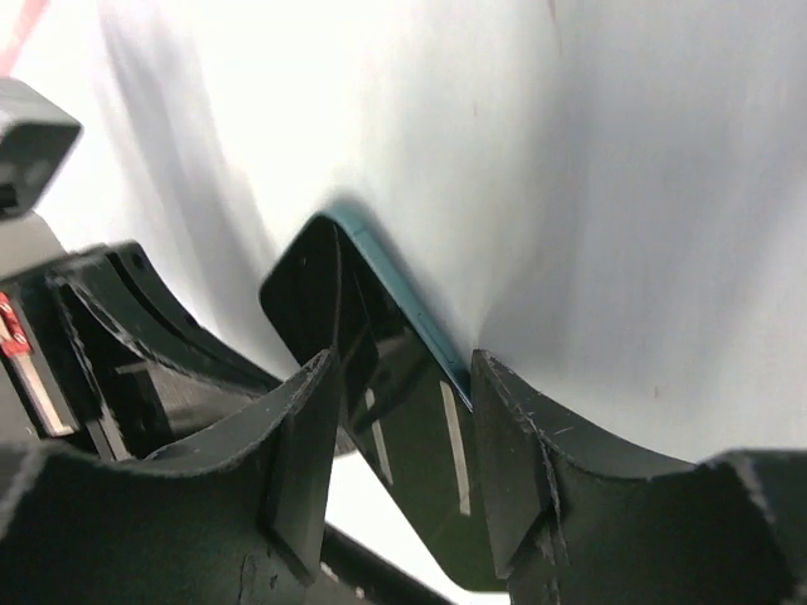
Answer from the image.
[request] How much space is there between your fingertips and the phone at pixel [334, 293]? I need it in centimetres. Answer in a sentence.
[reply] Distance is 3.7 centimeters.
